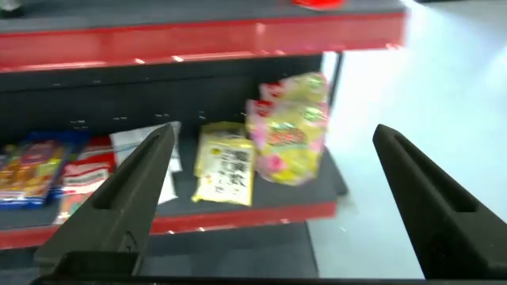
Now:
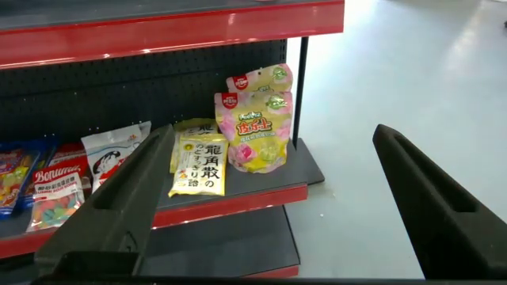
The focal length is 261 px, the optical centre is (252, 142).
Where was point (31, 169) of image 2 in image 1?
[62, 161]
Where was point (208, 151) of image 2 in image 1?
[236, 158]
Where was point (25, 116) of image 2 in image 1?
[61, 109]
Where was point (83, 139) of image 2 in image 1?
[113, 135]
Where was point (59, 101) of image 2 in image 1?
[93, 96]
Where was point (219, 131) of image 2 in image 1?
[248, 138]
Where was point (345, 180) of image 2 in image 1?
[372, 195]
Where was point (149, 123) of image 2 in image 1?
[177, 123]
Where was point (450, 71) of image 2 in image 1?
[496, 86]
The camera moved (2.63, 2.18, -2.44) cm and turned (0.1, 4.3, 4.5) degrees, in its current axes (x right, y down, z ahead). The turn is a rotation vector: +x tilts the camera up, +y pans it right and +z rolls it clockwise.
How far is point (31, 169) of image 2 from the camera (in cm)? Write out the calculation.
Same point in image 1: (62, 161)
Lens distortion: small
Corrected for the turn = (62, 161) rotated by (-0.1, -4.3, -4.5) degrees = (33, 179)
Shift in y = 179 - 169 = 10 px
Pixels from centre = 179 - 142 = 37 px
Depth = (focal length · move down - pixels from centre · move ahead) / shift = (261 · 2.18 - 37 · (-2.44)) / 10 = (568.98 - (-90.28)) / 10 = 659.26 / 10 = 65.9 cm
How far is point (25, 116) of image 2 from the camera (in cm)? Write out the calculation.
Same point in image 1: (61, 109)
Lens distortion: small
Corrected for the turn = (61, 109) rotated by (-0.1, -4.3, -4.5) degrees = (27, 124)
Shift in y = 124 - 116 = 8 px, too small to triangulate
Estimated depth ≈ 68.6 cm
